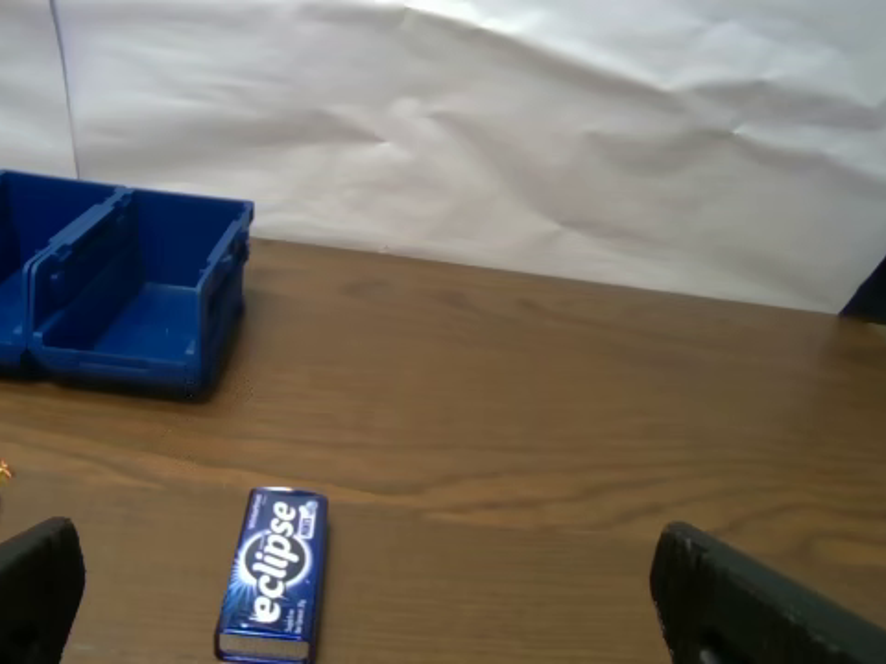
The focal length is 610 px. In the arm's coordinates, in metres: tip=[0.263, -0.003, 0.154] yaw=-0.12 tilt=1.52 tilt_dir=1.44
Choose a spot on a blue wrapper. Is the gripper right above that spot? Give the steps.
Blue wrapper: pixel (266, 633)
Going straight down, the gripper lands: below the image
Offset right in the image ≈ -0.024 m
Offset up in the image ≈ 0.068 m
Image right, in the arm's axes = (cos(yaw), sin(yaw)) = (cos(-0.12), sin(-0.12)) = (0.993, -0.120)
Image up, in the arm's axes = (-sin(yaw), cos(yaw)) = (0.120, 0.993)
Move = offset right × image right + offset up × image up = -0.024 × (0.993, -0.120) + 0.068 × (0.120, 0.993) = (-0.016, 0.070) m
Target = tip + move = (0.263, -0.003) + (-0.016, 0.070) = (0.247, 0.067) m
Length of the move = √((-0.016)² + 0.070²) = 0.072 m
Lined up (within 0.02 m)? 0.072 ≥ 0.02, so no
